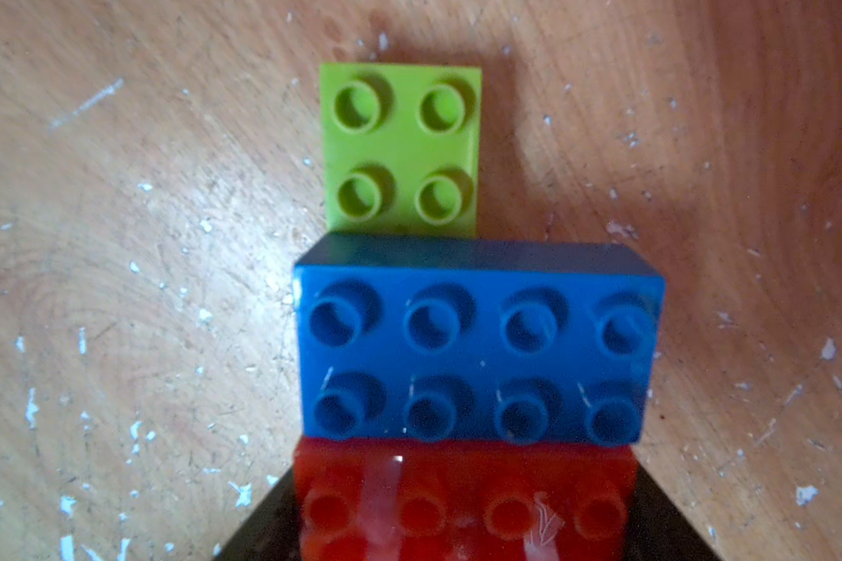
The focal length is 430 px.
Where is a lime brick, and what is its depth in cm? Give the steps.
Pixel: (403, 150)
Endpoints: (323, 147), (478, 152)
Span in pixels = sqrt((478 - 323)**2 + (152 - 147)**2) = 155 px
Physical span ~ 3.0 cm
Distance = focal length * physical span / span in pixels = 430 * 3.0 / 155 = 8.3 cm
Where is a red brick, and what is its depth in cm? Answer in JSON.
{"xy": [463, 553], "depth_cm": 8.0}
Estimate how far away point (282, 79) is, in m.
0.099
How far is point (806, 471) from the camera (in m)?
0.130
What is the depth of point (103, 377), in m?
0.117
